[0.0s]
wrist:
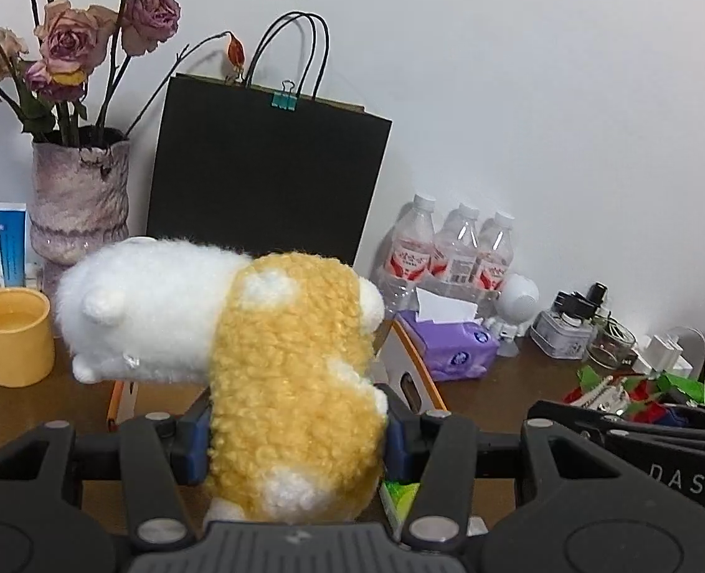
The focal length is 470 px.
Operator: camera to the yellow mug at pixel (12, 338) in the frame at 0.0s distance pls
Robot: Somewhere near 37.1 centimeters.
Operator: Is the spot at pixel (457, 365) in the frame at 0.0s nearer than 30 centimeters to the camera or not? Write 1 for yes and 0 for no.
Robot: 0
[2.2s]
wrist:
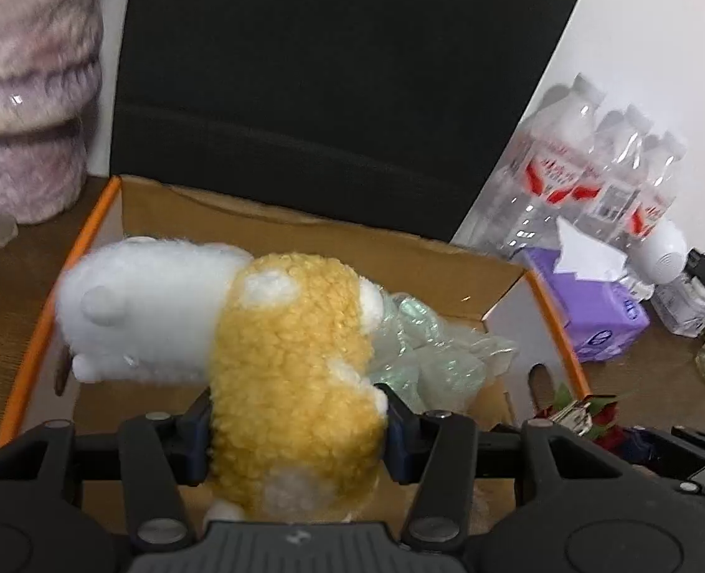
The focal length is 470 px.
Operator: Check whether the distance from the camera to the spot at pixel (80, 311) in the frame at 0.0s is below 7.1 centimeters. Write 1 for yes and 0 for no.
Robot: 0
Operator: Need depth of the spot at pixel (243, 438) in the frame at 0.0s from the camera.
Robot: Looks like 10.8 centimeters.
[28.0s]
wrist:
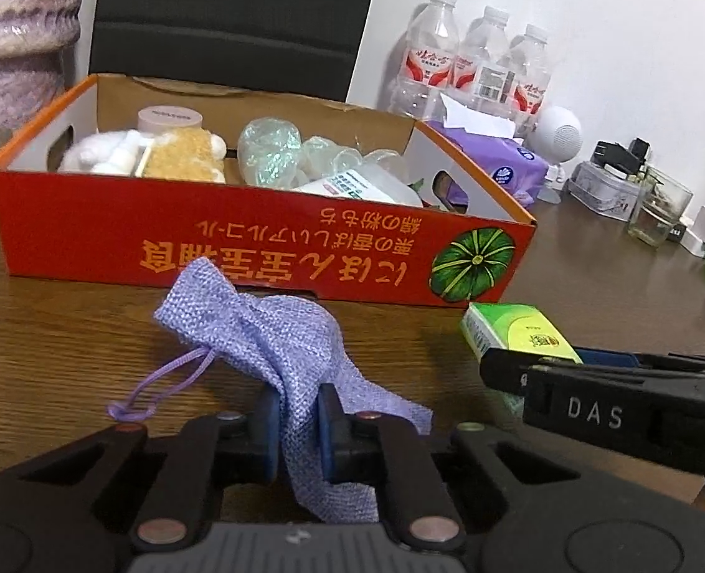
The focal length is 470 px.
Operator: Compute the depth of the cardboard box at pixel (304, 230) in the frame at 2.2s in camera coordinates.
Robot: About 31.6 centimeters.
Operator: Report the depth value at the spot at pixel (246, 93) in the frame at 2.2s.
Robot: Around 25.1 centimeters.
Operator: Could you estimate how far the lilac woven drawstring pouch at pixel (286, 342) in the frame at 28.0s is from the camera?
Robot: 15.3 centimeters.
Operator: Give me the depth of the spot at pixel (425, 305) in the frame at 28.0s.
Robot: Around 30.3 centimeters.
